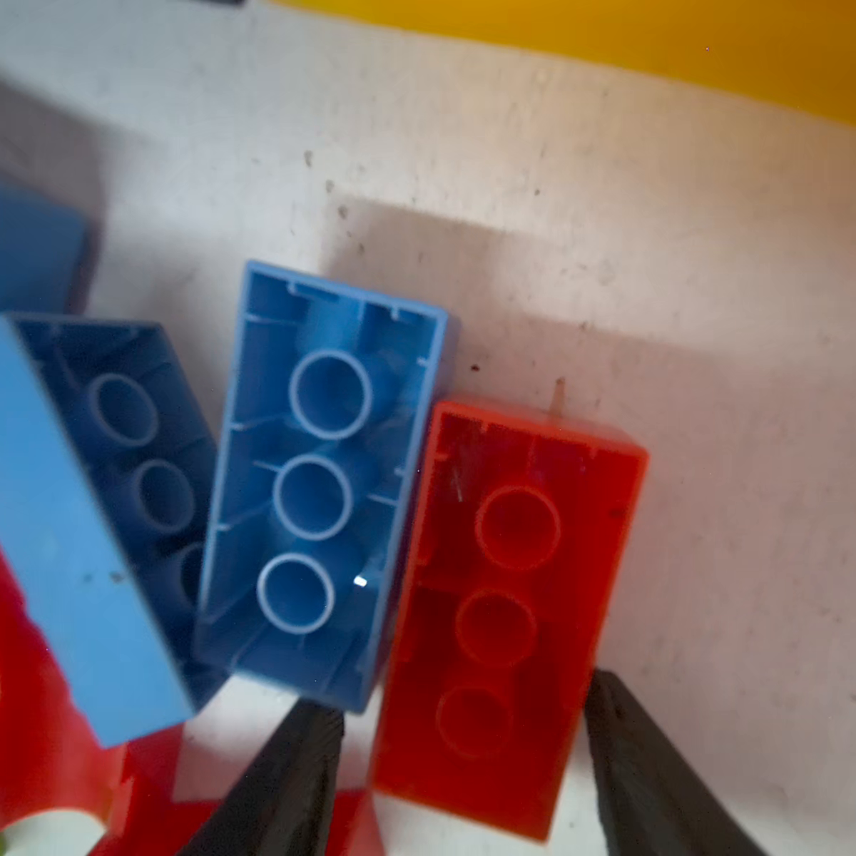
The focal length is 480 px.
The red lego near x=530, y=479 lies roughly 5 cm from the fingertips.
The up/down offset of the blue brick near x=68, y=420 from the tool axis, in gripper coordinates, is 5 cm up.
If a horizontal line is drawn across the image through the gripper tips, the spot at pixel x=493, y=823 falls below it.
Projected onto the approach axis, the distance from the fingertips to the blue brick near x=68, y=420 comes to 1 cm.
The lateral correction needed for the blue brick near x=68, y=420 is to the left.
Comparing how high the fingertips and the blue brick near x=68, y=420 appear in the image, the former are lower.
